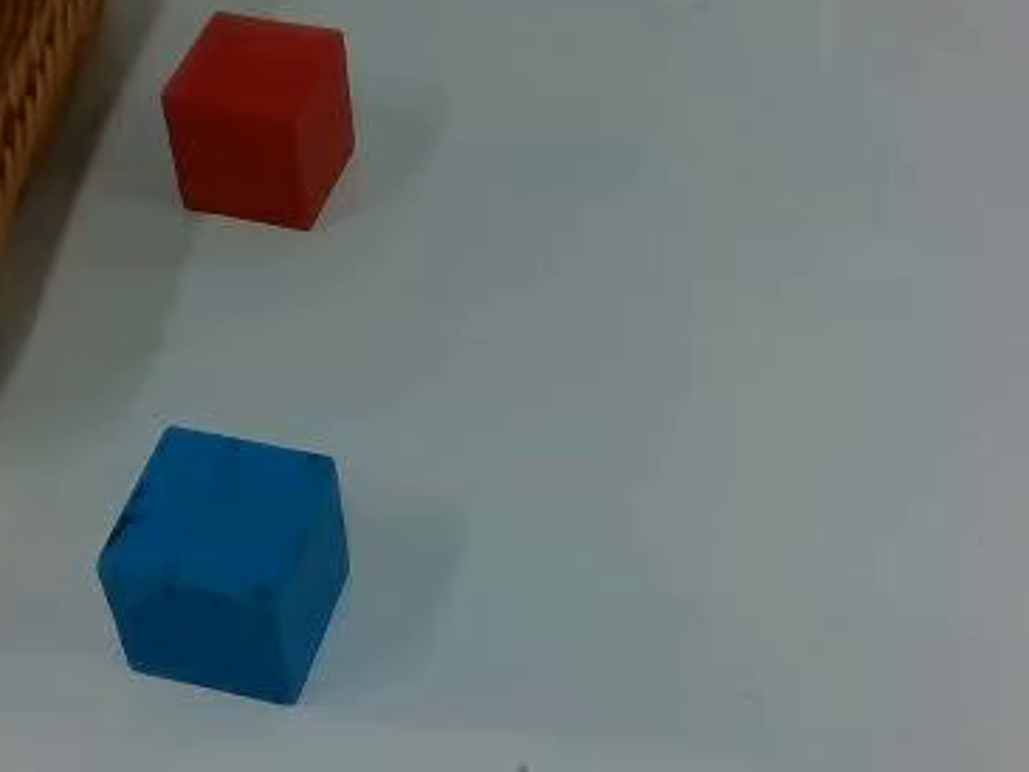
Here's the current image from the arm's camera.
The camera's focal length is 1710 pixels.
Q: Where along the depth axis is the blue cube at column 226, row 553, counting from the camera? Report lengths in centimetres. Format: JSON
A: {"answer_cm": 43.0}
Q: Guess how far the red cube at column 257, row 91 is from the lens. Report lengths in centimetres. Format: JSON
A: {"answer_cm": 55.5}
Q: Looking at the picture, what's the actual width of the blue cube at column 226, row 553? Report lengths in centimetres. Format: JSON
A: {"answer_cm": 6.5}
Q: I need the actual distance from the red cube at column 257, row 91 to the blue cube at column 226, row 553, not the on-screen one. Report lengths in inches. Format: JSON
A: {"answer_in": 7.6}
